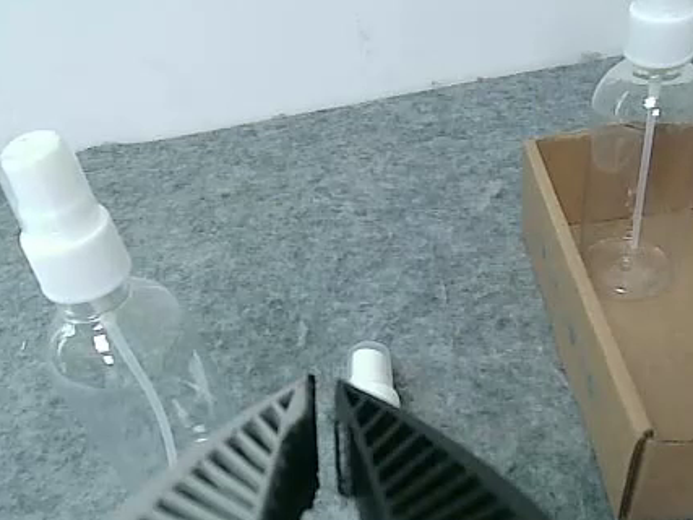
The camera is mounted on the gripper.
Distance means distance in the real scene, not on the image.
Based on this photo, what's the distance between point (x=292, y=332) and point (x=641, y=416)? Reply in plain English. Estimated: 21.8 centimeters.
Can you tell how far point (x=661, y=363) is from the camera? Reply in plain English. 36.1 centimeters from the camera.
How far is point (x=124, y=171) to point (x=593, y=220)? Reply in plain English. That's roughly 35.9 centimeters.
